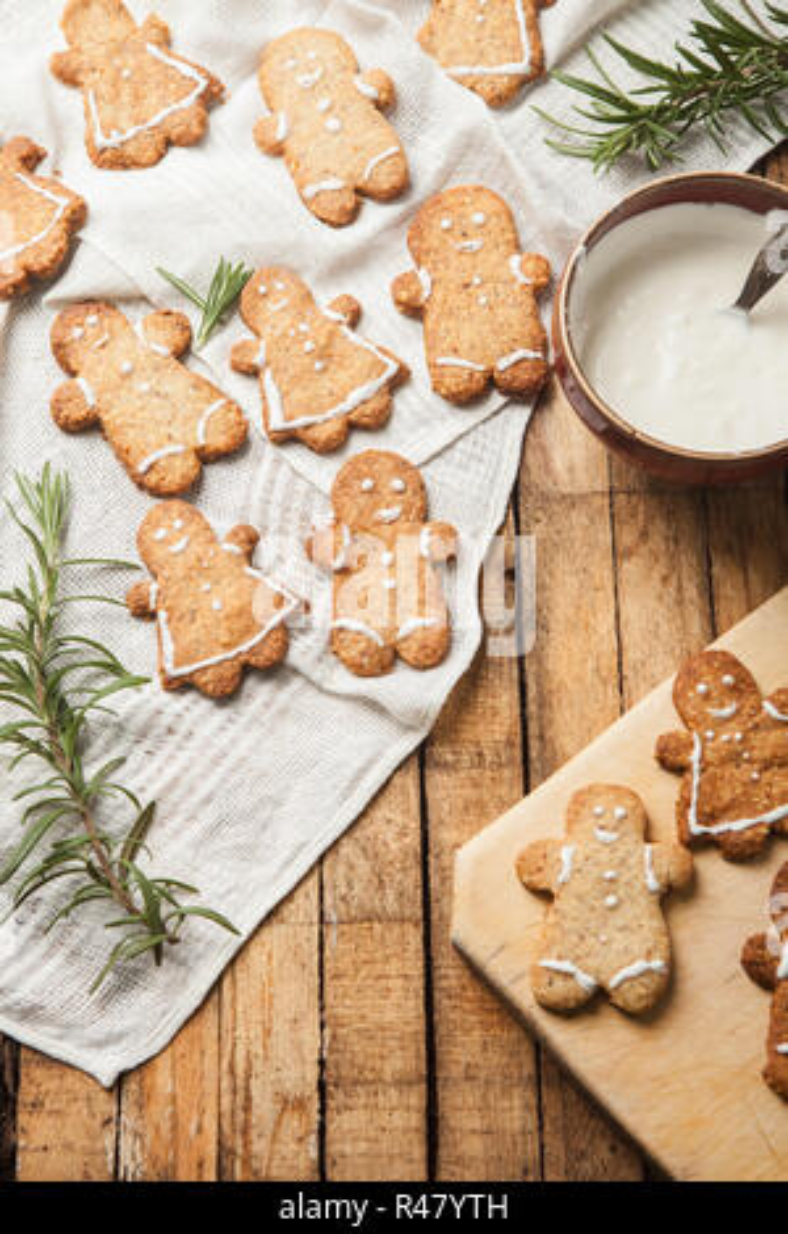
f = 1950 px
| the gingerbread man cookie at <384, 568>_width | 5.6 centimetres. |
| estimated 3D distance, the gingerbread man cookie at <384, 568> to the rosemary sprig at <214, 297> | 13.1 centimetres. |
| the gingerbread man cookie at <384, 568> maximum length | 8.8 centimetres. |
